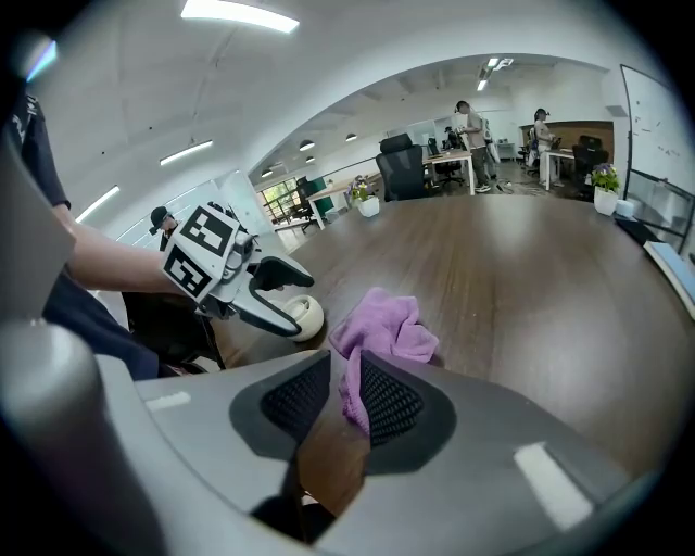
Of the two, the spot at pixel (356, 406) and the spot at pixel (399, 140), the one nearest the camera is the spot at pixel (356, 406).
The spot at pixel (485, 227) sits 30.9cm from the camera.
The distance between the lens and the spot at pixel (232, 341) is 29.7cm.
